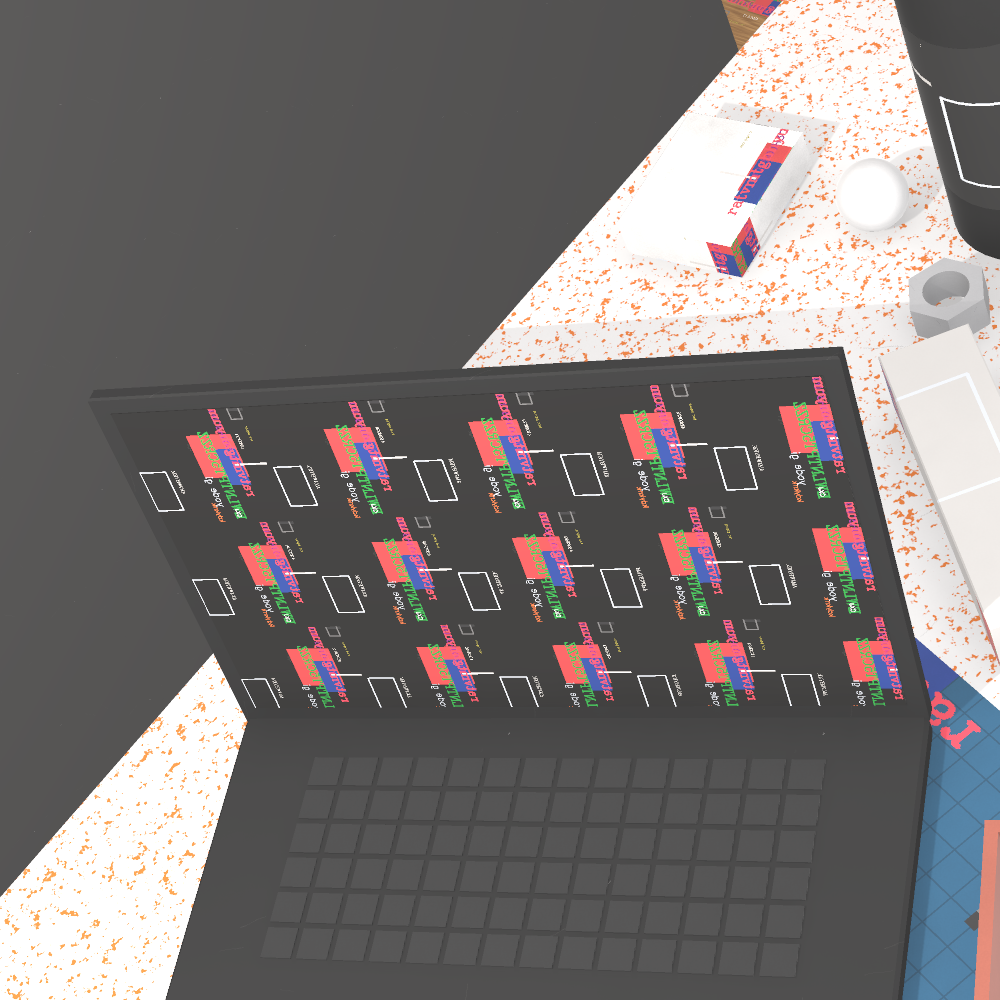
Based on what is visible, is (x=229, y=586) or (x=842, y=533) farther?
(x=229, y=586)

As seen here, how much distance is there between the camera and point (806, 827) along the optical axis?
114.8 cm

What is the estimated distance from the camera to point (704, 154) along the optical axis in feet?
4.64

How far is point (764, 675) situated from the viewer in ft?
3.84

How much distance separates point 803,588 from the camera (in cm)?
112.4

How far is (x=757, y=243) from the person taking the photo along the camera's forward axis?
1390 millimetres

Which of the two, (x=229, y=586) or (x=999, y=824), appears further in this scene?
(x=229, y=586)

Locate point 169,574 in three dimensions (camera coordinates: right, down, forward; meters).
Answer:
(-0.202, 0.046, 1.537)

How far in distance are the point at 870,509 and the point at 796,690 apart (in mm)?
126

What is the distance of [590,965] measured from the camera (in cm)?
113.9

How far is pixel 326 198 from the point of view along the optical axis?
59.88 inches

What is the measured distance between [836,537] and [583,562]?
121mm

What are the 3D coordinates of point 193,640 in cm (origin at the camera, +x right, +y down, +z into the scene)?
(-19.2, 8.8, 157.5)

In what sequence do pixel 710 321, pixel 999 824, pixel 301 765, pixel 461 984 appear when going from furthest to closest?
pixel 710 321 > pixel 301 765 > pixel 461 984 > pixel 999 824

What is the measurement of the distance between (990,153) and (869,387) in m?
0.14

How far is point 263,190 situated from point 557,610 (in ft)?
1.37

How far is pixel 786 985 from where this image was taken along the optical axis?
110.3cm
